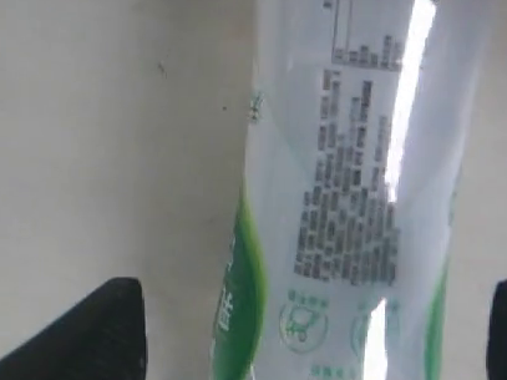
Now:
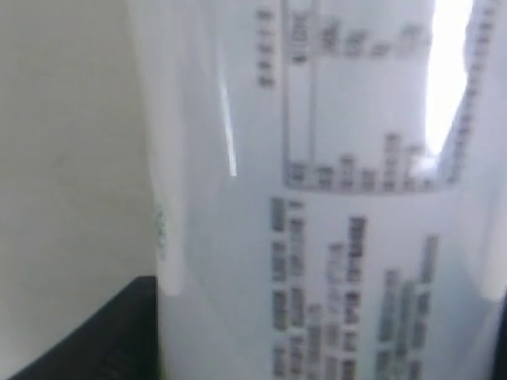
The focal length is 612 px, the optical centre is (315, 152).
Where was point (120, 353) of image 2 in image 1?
on the gripper
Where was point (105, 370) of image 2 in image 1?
on the gripper
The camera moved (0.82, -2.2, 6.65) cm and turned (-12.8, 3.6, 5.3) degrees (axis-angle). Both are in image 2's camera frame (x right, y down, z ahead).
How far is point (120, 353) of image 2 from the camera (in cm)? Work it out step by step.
Match in image 1: it moves with the camera, so can't triangulate
Estimated depth ≈ 9.1 cm
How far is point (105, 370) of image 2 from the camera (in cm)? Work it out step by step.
Match in image 1: it moves with the camera, so can't triangulate
Estimated depth ≈ 8.6 cm
